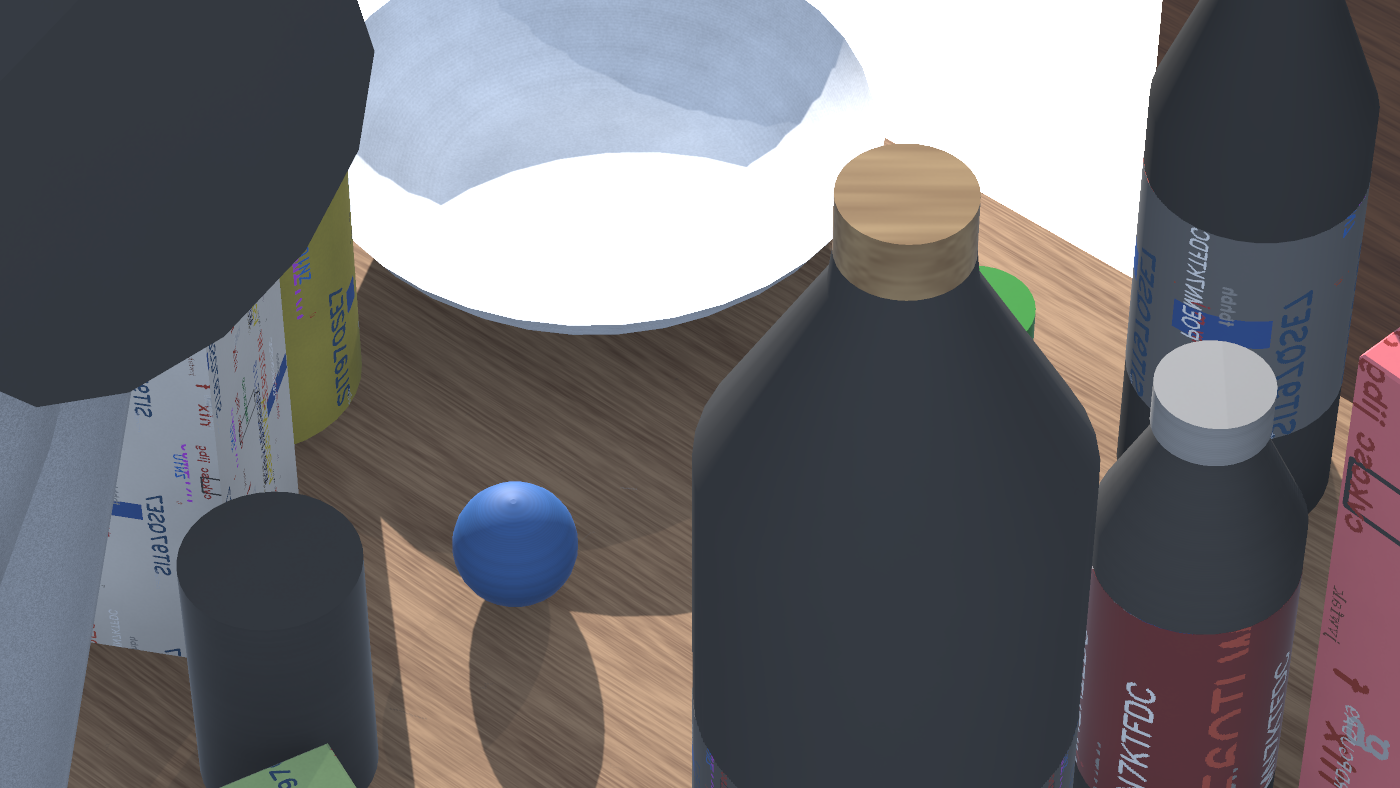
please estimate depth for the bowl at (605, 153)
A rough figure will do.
The range from the camera to the bowl at (605, 153) is 143 cm.

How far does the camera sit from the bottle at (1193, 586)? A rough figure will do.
From where the picture was taken, the bottle at (1193, 586) is about 117 cm away.

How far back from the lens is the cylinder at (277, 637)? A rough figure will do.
The cylinder at (277, 637) has a depth from the camera of 120 cm.

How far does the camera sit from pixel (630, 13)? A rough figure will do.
Pixel (630, 13) has a depth from the camera of 145 cm.

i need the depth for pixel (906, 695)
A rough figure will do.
Pixel (906, 695) is at a depth of 102 cm.

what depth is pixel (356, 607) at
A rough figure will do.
Along the camera's viewing axis, pixel (356, 607) is 121 cm out.

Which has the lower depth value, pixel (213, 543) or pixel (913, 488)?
Comparing pixel (213, 543) with pixel (913, 488), the nearer to the camera is pixel (913, 488).

